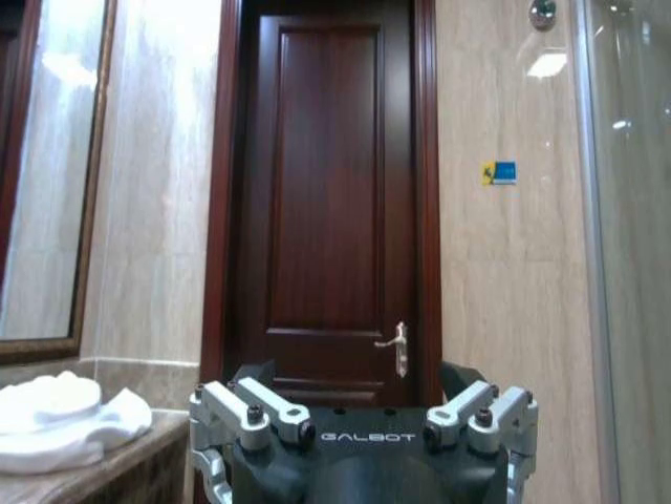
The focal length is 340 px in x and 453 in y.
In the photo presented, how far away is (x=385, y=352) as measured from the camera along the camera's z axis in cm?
124.6

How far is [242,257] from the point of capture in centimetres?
128.7

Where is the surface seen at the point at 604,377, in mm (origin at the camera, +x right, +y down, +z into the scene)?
(863, 302, 1114)

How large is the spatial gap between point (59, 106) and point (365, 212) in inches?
46.63

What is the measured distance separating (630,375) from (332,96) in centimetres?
122.3

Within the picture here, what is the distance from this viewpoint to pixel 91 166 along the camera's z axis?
3.692ft

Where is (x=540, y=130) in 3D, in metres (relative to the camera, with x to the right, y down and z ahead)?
(0.721, -0.337, 1.233)

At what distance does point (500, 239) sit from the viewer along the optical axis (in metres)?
1.195

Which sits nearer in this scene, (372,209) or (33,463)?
(33,463)

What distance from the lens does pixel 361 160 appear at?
1.319 meters

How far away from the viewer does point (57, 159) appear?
1243mm

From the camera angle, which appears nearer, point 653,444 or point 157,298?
point 653,444

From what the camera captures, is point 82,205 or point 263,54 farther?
point 263,54

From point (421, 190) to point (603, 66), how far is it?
72.8cm

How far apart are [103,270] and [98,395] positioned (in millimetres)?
535

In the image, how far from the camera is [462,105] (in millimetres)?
1234

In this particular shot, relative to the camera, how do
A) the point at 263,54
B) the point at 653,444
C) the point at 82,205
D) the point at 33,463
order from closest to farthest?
the point at 33,463, the point at 653,444, the point at 82,205, the point at 263,54

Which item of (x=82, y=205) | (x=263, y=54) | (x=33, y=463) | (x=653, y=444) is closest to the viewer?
(x=33, y=463)

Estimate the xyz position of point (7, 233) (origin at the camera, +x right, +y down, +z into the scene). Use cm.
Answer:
(-120.2, -5.7, 121.8)

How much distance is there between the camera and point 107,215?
1.230 meters

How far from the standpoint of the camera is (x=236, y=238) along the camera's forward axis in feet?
4.139

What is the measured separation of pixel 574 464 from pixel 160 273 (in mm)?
1488

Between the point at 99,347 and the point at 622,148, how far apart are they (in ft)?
6.078
